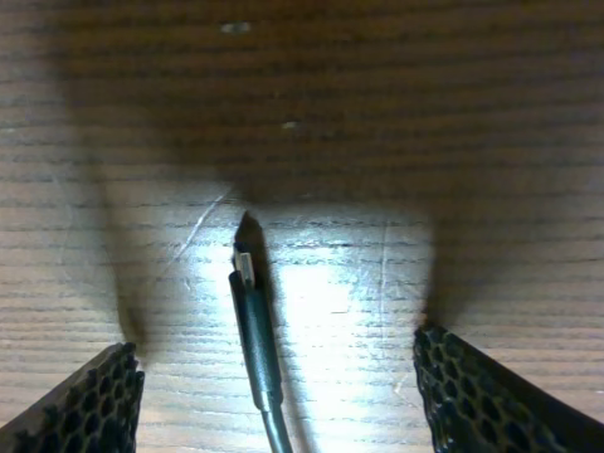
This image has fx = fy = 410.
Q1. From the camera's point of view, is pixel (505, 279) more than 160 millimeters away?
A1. no

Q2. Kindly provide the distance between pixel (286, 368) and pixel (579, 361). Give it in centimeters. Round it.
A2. roughly 7 centimeters

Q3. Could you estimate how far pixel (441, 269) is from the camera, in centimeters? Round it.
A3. 9 centimeters.

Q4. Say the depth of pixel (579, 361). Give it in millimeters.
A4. Its depth is about 103 millimeters.

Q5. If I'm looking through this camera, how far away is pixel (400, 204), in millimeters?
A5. Depth: 79 millimeters.

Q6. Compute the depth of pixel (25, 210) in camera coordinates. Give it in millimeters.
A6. It's roughly 76 millimeters from the lens.

